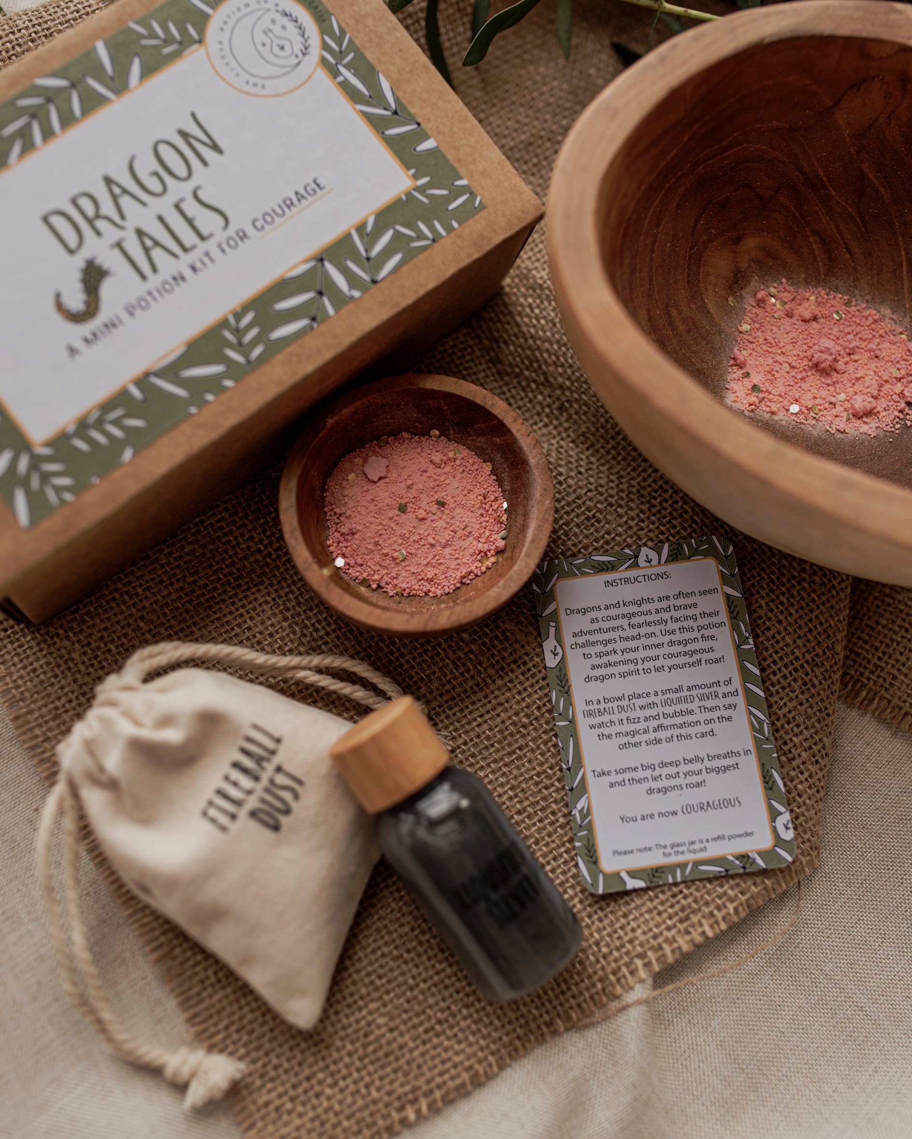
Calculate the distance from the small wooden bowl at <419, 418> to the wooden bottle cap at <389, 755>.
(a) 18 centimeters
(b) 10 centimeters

b

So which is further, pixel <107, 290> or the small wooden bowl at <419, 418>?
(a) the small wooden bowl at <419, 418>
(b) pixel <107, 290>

a

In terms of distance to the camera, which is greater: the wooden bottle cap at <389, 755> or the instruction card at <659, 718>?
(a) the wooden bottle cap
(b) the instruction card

b

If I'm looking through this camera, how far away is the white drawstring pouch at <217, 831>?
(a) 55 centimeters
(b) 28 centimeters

b

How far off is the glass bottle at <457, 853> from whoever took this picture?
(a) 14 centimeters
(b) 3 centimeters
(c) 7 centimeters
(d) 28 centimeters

d

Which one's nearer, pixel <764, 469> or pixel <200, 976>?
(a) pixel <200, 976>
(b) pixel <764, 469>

b

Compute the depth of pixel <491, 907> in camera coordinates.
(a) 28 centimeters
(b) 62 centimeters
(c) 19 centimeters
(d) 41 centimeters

a

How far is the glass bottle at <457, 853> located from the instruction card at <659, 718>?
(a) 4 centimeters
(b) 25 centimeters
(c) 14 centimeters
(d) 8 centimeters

d

